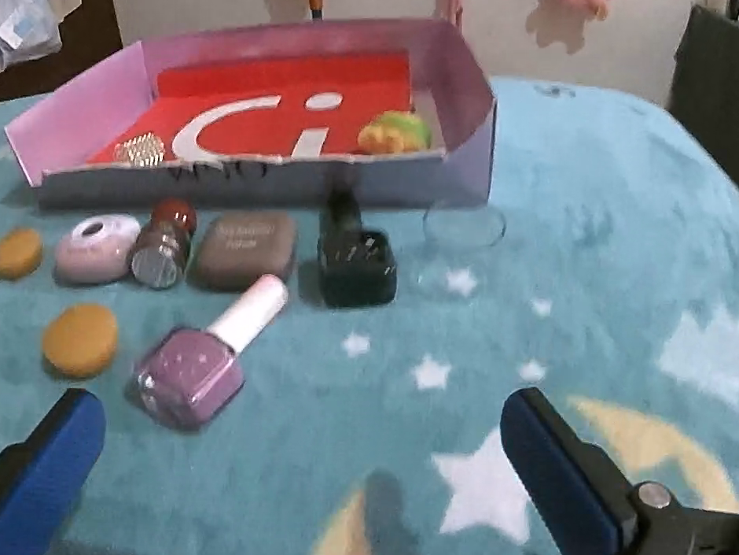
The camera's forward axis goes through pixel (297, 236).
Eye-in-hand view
In the camera's frame, with x right, y up, z forward, what is the (x, y, z) position of the nail polish bottle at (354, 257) in millimeters? 24, -1, 214
